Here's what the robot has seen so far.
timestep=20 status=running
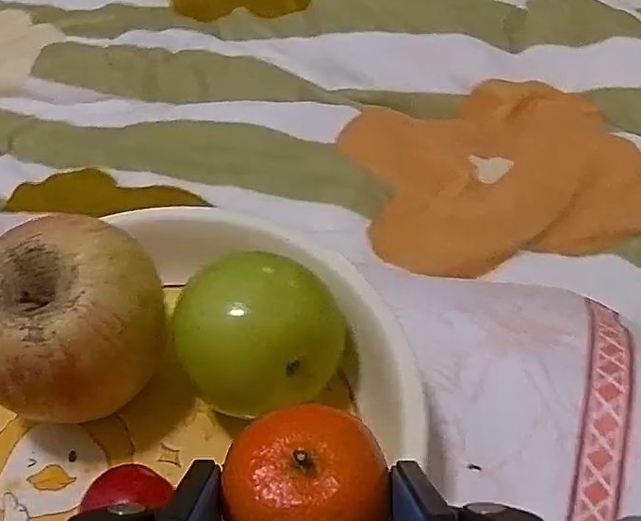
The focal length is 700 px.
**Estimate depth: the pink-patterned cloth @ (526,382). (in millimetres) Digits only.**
236

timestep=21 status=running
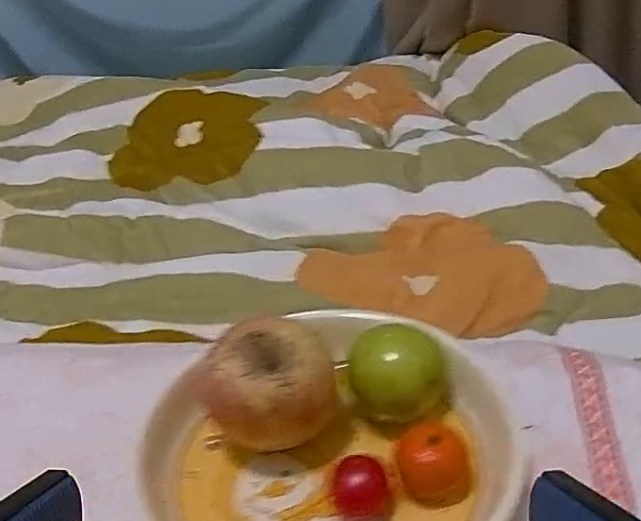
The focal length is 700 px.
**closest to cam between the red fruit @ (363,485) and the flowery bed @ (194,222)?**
red fruit

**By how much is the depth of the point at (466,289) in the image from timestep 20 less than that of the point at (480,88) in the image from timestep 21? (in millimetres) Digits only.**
876

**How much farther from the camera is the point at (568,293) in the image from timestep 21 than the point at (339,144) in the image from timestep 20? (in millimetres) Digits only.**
115

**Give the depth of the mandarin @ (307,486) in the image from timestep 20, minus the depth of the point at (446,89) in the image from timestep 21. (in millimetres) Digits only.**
-1108

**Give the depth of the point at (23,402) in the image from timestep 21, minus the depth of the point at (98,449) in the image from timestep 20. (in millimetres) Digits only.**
190

